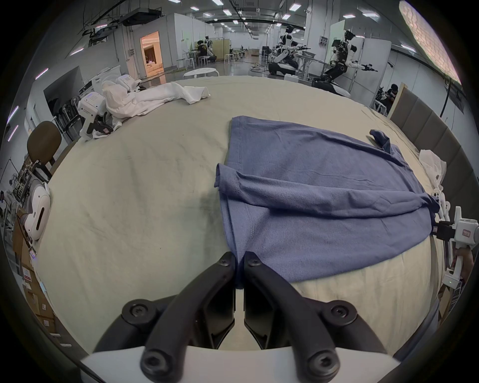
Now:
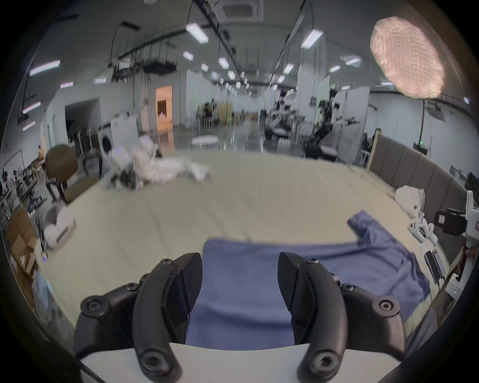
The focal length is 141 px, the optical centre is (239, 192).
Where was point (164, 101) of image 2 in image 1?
[151, 47]
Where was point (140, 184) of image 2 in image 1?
[118, 124]
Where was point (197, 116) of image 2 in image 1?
[191, 55]
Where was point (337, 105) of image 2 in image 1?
[353, 47]
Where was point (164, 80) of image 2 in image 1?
[148, 28]
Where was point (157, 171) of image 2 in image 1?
[138, 104]
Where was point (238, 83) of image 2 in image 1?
[235, 21]
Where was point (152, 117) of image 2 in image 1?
[140, 65]
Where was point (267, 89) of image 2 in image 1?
[269, 27]
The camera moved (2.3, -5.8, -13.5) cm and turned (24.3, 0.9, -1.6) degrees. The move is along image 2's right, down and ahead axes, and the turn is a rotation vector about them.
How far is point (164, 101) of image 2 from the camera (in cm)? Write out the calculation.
Match in image 1: (151, 47)
Lens distortion: too large to triangulate
Depth by eye ≈ 534.8 cm
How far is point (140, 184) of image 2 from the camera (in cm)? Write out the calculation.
Match in image 1: (118, 124)
Lens distortion: too large to triangulate
Depth by eye ≈ 51.9 cm
